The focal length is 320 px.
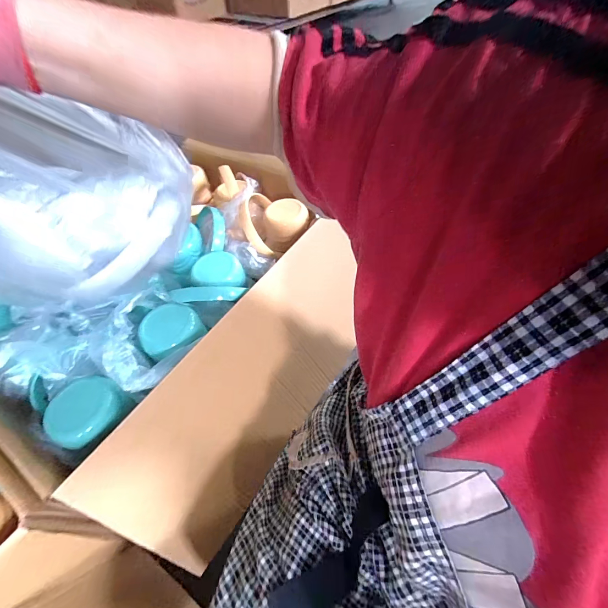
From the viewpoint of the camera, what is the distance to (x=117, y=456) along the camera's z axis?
42.0cm

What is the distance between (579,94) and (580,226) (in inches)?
1.99

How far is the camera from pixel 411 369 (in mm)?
210

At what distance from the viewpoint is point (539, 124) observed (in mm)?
135

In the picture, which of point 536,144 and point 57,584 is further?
point 57,584

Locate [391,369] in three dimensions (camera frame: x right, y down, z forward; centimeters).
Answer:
(6.3, 4.7, 23.1)

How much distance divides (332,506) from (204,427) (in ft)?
0.793

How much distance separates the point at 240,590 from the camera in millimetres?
314

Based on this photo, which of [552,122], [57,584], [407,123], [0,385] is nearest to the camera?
[552,122]

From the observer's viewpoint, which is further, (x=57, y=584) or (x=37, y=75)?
(x=57, y=584)

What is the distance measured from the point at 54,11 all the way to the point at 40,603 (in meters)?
0.607

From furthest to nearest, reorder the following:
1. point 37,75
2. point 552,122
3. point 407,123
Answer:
point 37,75 > point 407,123 > point 552,122

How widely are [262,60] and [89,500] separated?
0.506 m

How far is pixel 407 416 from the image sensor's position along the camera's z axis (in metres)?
0.211

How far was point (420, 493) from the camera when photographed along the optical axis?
20.3 centimetres

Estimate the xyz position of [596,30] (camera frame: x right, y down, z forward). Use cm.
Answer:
(10.9, -10.2, 12.0)

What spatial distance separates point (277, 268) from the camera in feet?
1.939

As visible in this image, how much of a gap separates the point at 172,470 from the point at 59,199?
38.0 centimetres

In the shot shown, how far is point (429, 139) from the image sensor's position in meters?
0.168

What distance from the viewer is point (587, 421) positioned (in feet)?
0.467

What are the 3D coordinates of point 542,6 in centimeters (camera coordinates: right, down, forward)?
(9.8, -12.2, 13.1)

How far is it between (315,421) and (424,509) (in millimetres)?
212

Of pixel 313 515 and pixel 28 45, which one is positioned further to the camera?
pixel 313 515
